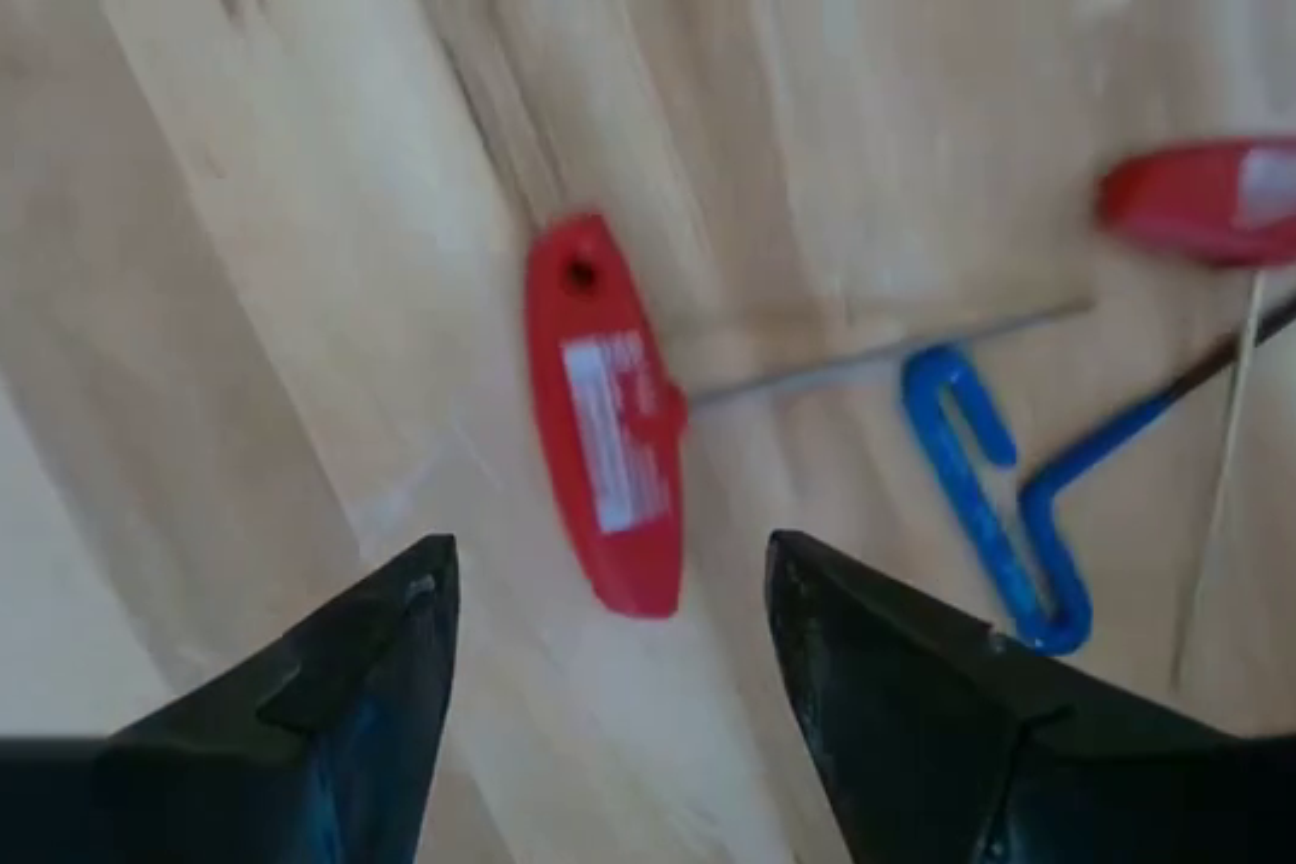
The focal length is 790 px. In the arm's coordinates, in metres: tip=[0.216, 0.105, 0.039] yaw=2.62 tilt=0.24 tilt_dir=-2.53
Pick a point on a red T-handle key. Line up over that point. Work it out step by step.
Red T-handle key: at (604, 459)
Going straight down, the gripper lands at: (585, 502)
Error right in the image ≈ 0.004 m
Error up in the image ≈ 0.008 m
Image right, in the arm's axes = (cos(yaw), sin(yaw)) = (cos(2.62), sin(2.62)) = (-0.867, 0.498)
Image up, in the arm's axes = (-sin(yaw), cos(yaw)) = (-0.498, -0.867)
Move = error right · image right + error up · image up = 0.004 · (-0.867, 0.498) + 0.008 · (-0.498, -0.867) = (-0.007, -0.005) m
Target = tip + move = (0.216, 0.105) + (-0.007, -0.005) = (0.209, 0.100) m
Distance to move = √((-0.007)² + (-0.005)²) = 0.009 m
Lined up before the move (within 0.02 m)? 0.009 < 0.02, so yes
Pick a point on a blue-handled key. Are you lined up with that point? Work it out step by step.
Blue-handled key: at (1000, 483)
Going straight down, the gripper lands at: (585, 502)
Error right in the image ≈ 0.097 m
Error up in the image ≈ -0.003 m
Image right, in the arm's axes = (cos(yaw), sin(yaw)) = (cos(2.62), sin(2.62)) = (-0.867, 0.498)
Image up, in the arm's axes = (-sin(yaw), cos(yaw)) = (-0.498, -0.867)
Move = error right · image right + error up · image up = 0.097 · (-0.867, 0.498) + (-0.003) · (-0.498, -0.867) = (-0.083, 0.051) m
Target = tip + move = (0.216, 0.105) + (-0.083, 0.051) = (0.133, 0.156) m
Distance to move = √((-0.083)² + 0.051²) = 0.097 m
Lined up (within 0.02 m)? 0.097 ≥ 0.02, so no
